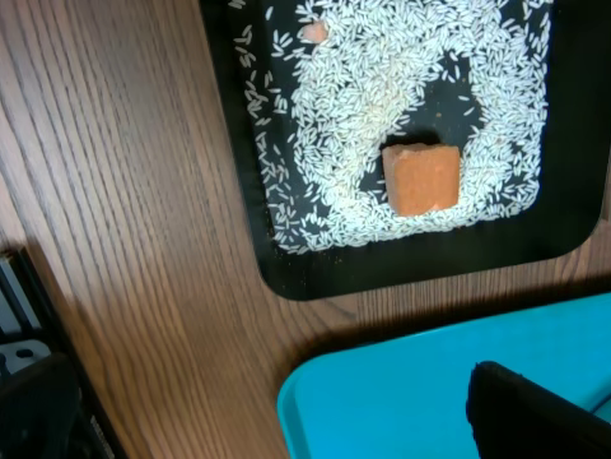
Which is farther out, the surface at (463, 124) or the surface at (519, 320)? The surface at (519, 320).
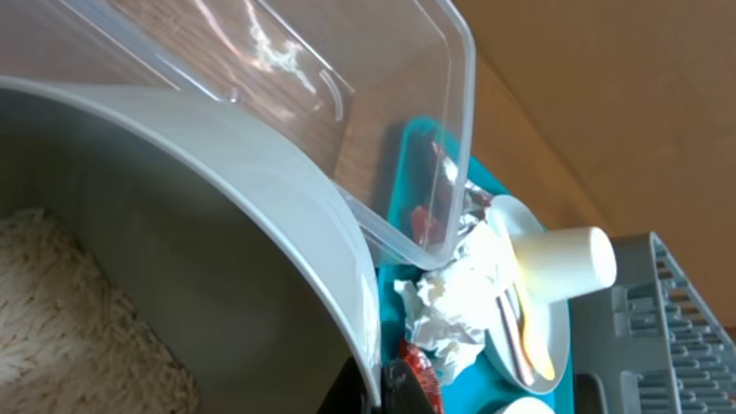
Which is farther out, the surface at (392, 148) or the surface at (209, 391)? The surface at (392, 148).
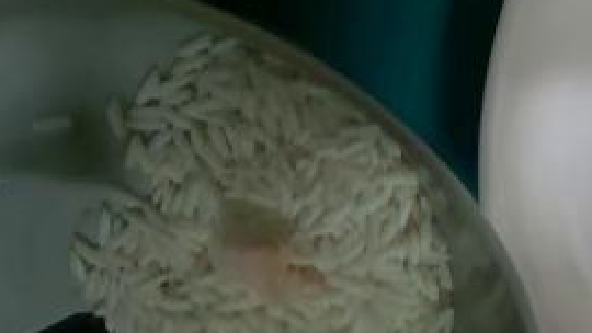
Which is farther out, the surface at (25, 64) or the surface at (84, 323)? The surface at (25, 64).
